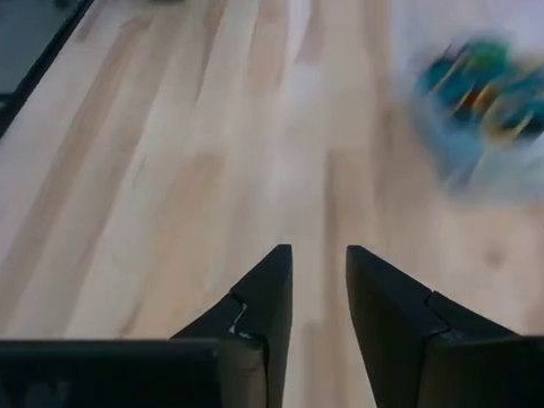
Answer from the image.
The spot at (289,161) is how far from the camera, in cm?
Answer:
33.2 cm
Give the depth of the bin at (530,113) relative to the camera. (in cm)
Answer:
26.0 cm
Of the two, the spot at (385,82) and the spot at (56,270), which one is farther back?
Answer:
the spot at (385,82)
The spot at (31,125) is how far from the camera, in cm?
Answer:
38.3 cm
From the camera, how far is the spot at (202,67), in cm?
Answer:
41.9 cm
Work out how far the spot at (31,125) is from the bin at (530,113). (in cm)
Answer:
45.3 cm
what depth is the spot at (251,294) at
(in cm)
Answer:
7.3 cm
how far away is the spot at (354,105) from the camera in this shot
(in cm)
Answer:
36.7 cm
